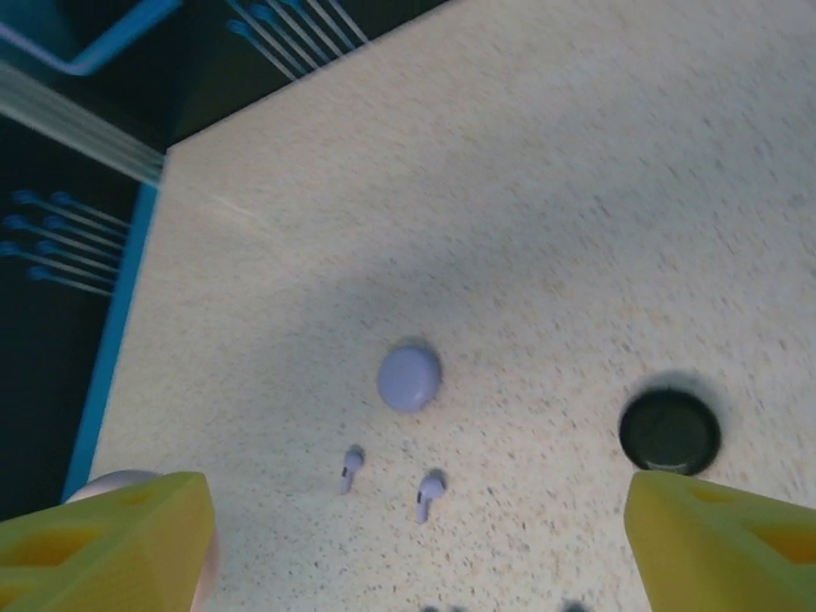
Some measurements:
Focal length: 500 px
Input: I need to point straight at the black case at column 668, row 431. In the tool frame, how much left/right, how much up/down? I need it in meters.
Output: 0.133 m to the right, 0.098 m down
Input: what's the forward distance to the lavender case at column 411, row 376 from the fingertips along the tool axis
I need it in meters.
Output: 0.231 m
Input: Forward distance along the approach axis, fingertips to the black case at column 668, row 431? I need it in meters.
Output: 0.136 m
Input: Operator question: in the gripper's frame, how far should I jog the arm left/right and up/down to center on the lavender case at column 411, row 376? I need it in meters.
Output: 0.002 m to the left, 0.128 m down
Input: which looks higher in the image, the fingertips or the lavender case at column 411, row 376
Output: the lavender case at column 411, row 376
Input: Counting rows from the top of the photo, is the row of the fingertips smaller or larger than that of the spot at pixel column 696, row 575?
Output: smaller
